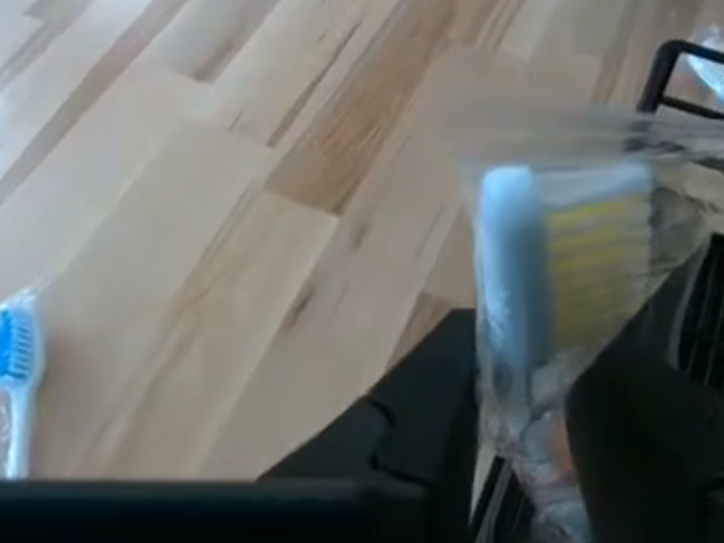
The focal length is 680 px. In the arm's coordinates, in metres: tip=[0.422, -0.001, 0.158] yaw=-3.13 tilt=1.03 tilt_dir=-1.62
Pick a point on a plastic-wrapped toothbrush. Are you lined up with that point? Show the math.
Plastic-wrapped toothbrush: at (541, 260)
Where the gripper would land if lowered straight down: (519, 351)
Offset right in the image ~ -0.003 m
Offset up in the image ~ -0.005 m (measured in the arm's xy plane; from this camera angle, the point appears above the landing spot)
Image right, in the arm's axes = (cos(yaw), sin(yaw)) = (cos(-3.13), sin(-3.13)) = (-1.000, -0.012)
Image up, in the arm's axes = (-sin(yaw), cos(yaw)) = (0.012, -1.000)
Move = offset right * image right + offset up * image up = -0.003 * (-1.000, -0.012) + (-0.005) * (0.012, -1.000) = (0.003, 0.005) m
Goal = tip + move = (0.422, -0.001) + (0.003, 0.005) = (0.425, 0.004) m
Length of the move = sqrt(0.003**2 + 0.005**2) = 0.006 m
Lined up (within 0.02 m)? 0.006 < 0.02, so yes
